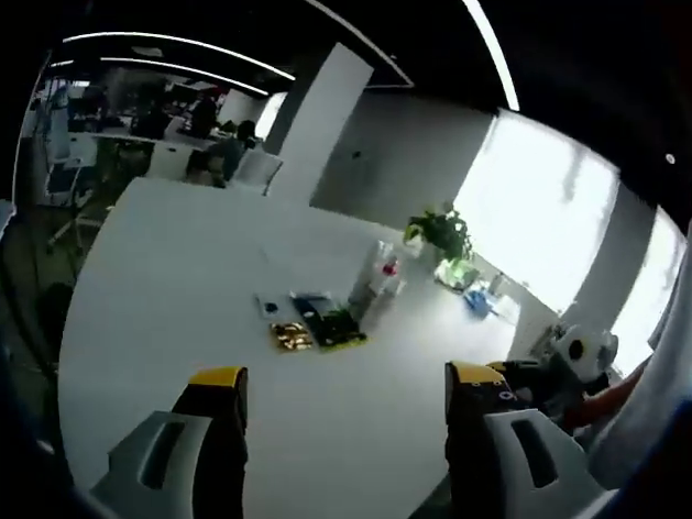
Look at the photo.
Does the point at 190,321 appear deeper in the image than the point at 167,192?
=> no
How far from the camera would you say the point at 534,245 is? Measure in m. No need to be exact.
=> about 1.8 meters
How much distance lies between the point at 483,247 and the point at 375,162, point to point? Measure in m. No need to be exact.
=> about 1.9 meters
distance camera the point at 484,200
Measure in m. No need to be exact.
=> about 2.2 meters
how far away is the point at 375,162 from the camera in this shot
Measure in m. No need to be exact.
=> about 3.2 meters
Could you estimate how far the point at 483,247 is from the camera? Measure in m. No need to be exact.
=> about 2.3 meters
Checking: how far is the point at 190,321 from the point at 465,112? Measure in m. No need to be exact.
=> about 3.3 meters
